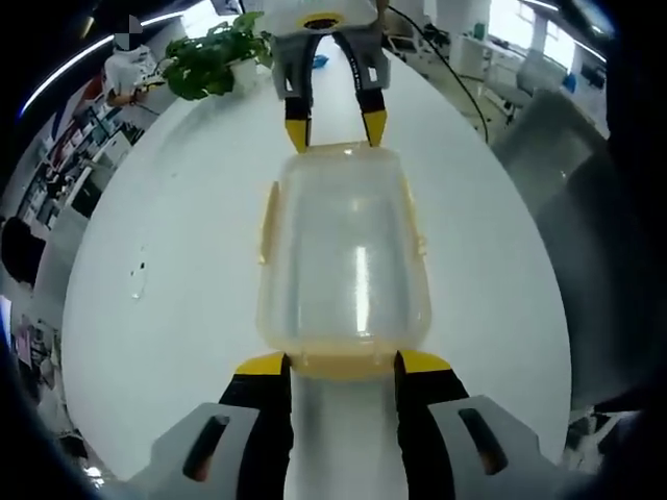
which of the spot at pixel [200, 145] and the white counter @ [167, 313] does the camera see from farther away spot at pixel [200, 145]
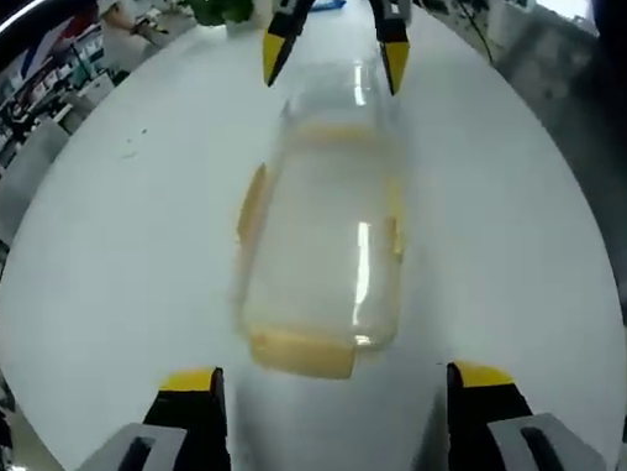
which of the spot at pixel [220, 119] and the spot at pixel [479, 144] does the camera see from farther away spot at pixel [220, 119]
